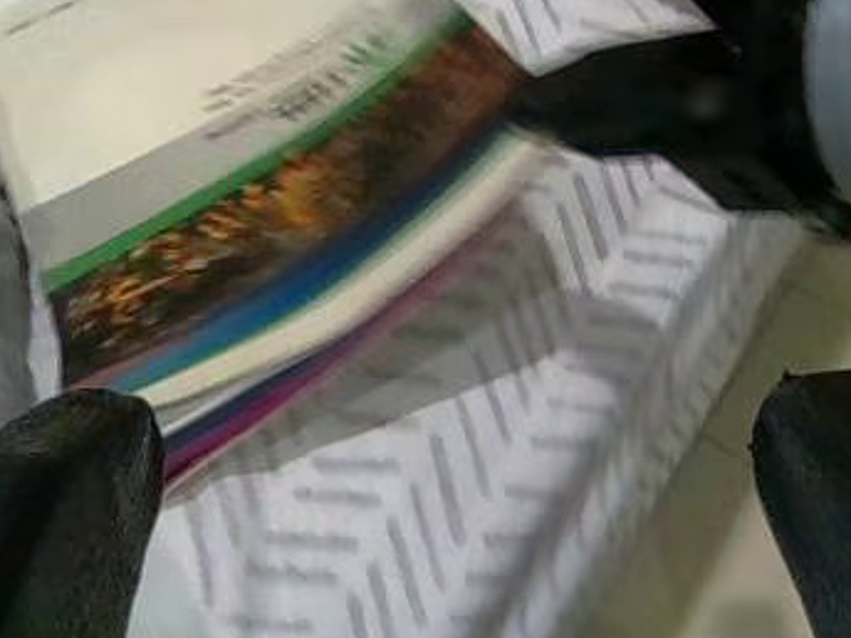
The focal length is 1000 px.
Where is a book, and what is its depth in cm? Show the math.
Position in the image: (251, 129)
Edge pixels: (33, 253), (519, 71)
Size in pixels = √((519 - 33)² + (253 - 71)²) = 519 px
Actual size ≈ 21.9 cm
Depth = focal length · actual size / size in pixels = 1000 · 21.9 / 519 = 42.2 cm
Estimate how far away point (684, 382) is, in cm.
45.5
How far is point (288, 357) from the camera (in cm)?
37.4
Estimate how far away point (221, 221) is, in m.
0.401
